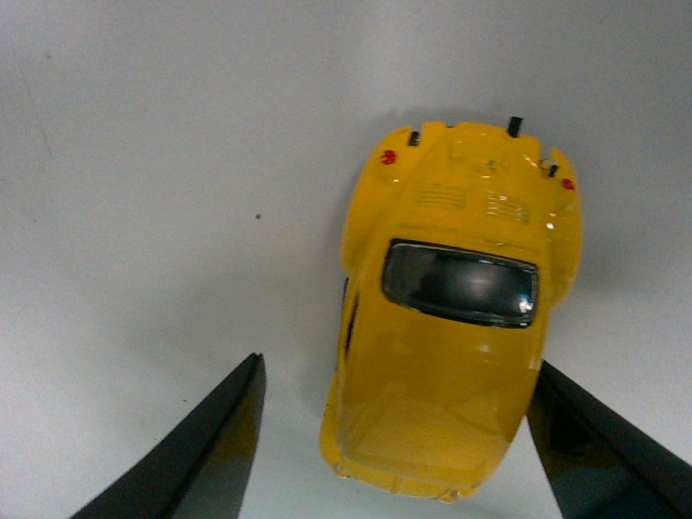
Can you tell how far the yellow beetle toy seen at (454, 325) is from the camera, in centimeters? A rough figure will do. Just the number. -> 7
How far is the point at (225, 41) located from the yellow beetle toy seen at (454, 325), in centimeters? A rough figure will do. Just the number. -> 8
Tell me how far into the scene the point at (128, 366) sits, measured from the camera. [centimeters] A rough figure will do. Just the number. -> 15
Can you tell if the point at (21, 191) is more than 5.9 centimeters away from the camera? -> yep
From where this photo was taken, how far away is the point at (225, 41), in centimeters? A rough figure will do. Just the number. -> 9
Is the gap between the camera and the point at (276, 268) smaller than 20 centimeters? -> yep
